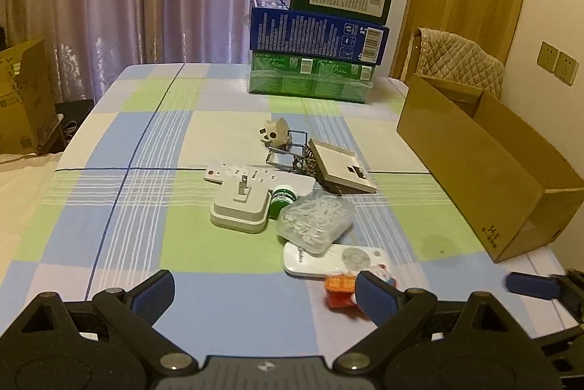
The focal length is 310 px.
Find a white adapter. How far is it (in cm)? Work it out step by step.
Pixel: (242, 201)
Endpoints: (235, 229), (246, 175)
Size in pixels = √((246 - 235)² + (229 - 175)²) = 55 px
True size ≈ 6.1 cm
Depth = focal length · true size / size in pixels = 310 · 6.1 / 55 = 34.4 cm
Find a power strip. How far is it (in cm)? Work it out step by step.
Pixel: (264, 175)
Endpoints: (206, 169), (313, 186)
Size in pixels = √((313 - 206)² + (186 - 169)²) = 108 px
True size ≈ 14.6 cm
Depth = focal length · true size / size in pixels = 310 · 14.6 / 108 = 41.9 cm
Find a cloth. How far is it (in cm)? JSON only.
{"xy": [448, 56], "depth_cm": 71.3}
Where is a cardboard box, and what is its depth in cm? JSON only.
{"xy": [516, 190], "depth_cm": 28.4}
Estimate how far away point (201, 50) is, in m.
1.421
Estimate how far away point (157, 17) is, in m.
1.214
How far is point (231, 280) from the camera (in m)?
0.292
